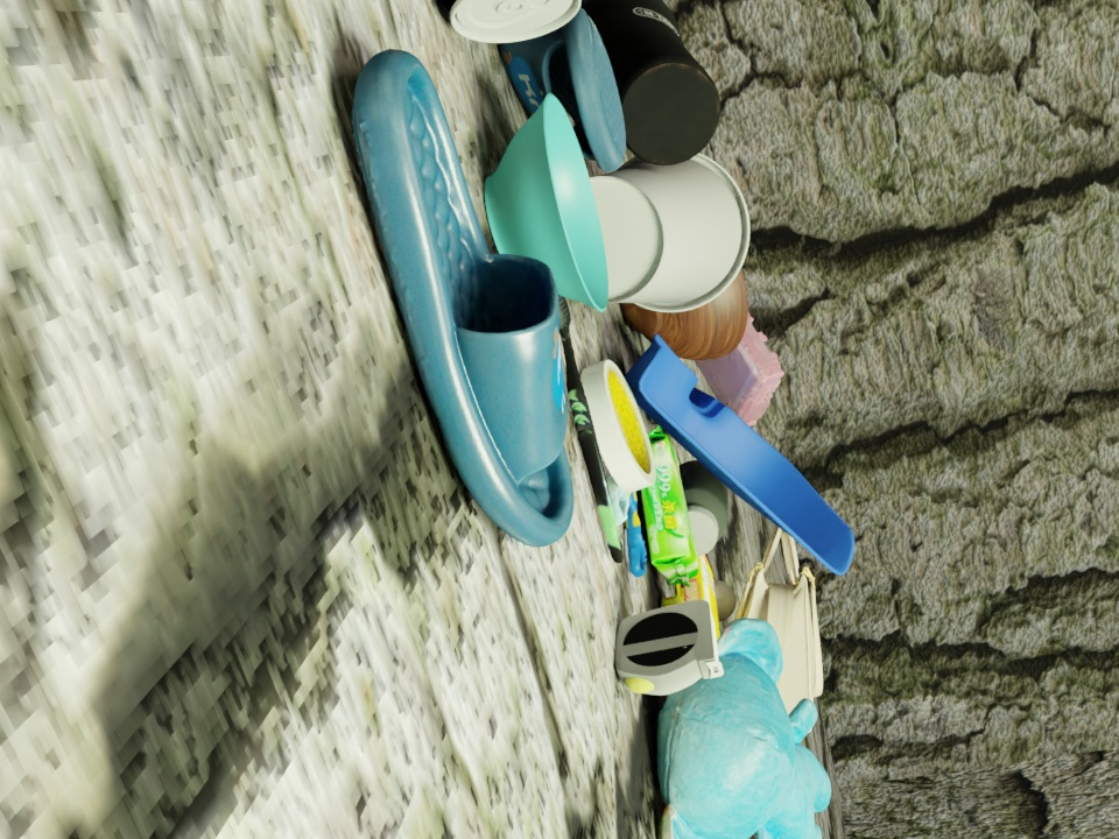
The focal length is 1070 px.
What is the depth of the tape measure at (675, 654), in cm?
66.6
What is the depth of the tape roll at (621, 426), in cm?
74.9
